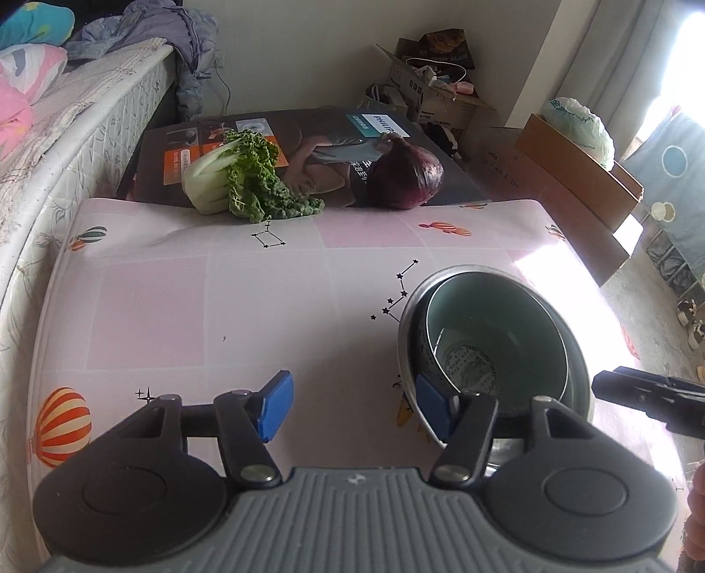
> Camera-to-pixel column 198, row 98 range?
112.6 centimetres
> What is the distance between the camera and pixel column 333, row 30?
114.3 centimetres
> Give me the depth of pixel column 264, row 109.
141.0 centimetres
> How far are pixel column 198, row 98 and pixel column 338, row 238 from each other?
135.0 centimetres
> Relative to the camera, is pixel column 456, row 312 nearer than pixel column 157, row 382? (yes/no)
no
